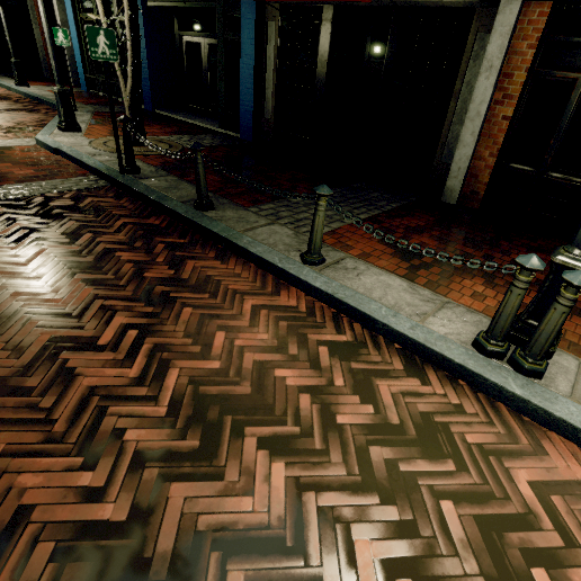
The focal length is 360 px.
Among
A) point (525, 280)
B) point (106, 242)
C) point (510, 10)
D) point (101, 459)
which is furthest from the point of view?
point (510, 10)

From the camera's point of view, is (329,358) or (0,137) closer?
(329,358)

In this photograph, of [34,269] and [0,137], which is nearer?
[34,269]

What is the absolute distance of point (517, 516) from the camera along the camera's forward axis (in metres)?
1.92

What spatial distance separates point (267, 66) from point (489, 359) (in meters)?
8.95

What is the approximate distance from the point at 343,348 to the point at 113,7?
1488cm

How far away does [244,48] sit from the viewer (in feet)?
28.8

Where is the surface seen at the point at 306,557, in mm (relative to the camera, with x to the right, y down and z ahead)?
(85, 1269, 1719)

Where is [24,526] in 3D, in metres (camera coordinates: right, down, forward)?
(-1.24, 1.10, 1.79)

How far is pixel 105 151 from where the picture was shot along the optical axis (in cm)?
728

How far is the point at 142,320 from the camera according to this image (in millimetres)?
3154

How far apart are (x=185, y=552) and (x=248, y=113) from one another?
9683 millimetres

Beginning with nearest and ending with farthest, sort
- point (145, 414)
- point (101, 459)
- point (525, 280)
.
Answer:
point (101, 459)
point (145, 414)
point (525, 280)

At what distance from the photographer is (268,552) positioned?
173 centimetres

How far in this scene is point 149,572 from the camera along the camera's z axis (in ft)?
5.43

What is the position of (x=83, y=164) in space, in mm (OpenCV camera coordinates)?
(-3569, -2196, 6565)

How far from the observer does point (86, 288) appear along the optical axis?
349 centimetres

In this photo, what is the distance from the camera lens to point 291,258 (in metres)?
4.03

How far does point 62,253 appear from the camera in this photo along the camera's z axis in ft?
13.2

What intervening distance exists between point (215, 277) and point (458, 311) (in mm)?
2481

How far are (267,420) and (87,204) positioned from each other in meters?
4.45

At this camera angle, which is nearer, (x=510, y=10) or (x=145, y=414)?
(x=145, y=414)

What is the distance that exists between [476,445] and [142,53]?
552 inches
